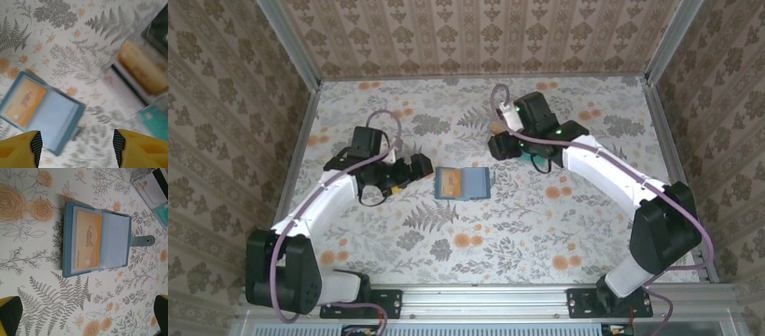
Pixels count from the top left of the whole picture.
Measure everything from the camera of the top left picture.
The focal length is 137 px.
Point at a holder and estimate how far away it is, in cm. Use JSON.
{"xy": [39, 111], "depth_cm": 26.4}
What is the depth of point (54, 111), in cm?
25.9
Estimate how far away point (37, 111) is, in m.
0.265
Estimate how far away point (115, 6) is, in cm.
30.9
